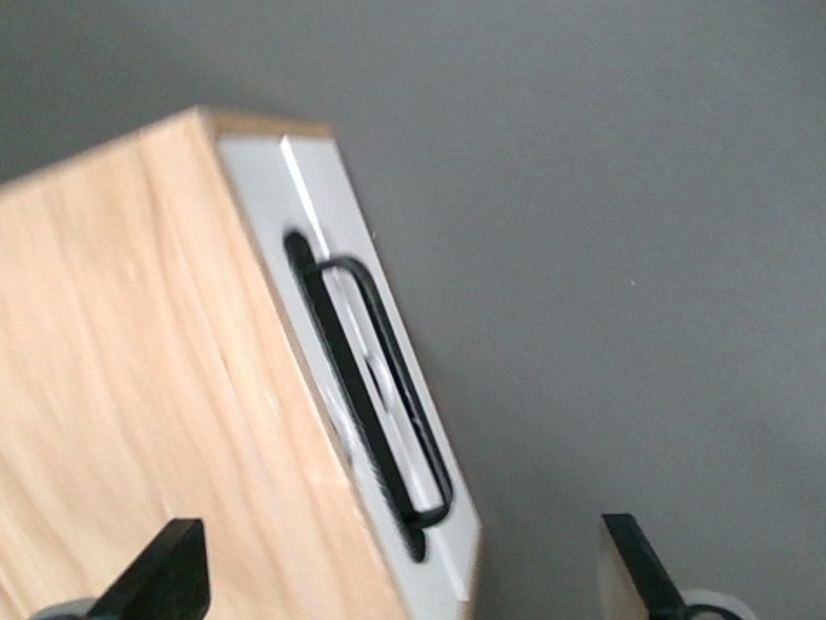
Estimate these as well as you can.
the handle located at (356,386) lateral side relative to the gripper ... left
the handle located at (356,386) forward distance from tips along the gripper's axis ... 21.7 cm
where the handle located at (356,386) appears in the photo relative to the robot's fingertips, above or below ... above
